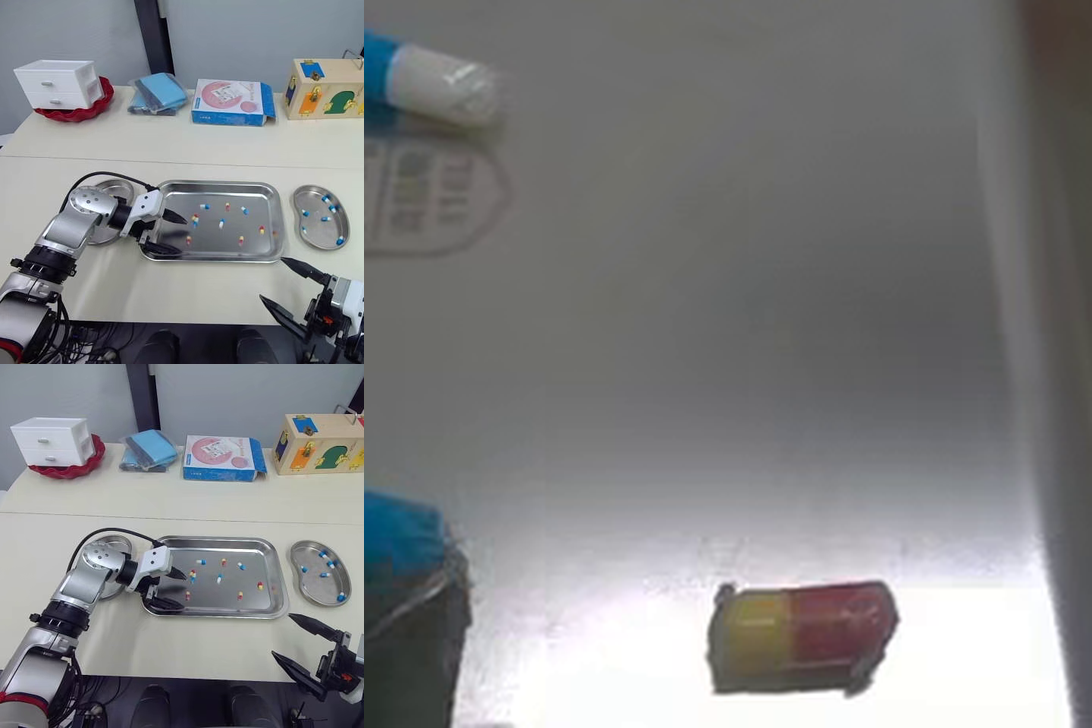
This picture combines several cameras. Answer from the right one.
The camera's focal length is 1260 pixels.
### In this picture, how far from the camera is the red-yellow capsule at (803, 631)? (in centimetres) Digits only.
11.9

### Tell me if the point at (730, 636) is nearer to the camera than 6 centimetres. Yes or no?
No

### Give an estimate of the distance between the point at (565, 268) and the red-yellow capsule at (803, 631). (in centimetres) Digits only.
5.8

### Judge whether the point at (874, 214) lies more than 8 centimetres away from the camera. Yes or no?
Yes

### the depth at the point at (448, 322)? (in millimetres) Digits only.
150

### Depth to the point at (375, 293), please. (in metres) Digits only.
0.153

